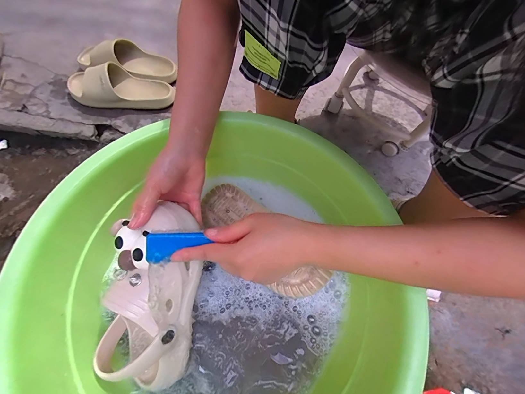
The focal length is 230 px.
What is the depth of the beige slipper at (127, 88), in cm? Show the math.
Edge pixels: (67, 85), (175, 89)
Real span across the view ≈ 25.9 cm
Apparent span = sqrt((175 - 67)^2 + (89 - 85)^2) = 108 px
Distance = focal length * real span / apparent span = 230 * 25.9 / 108 = 55.2 cm
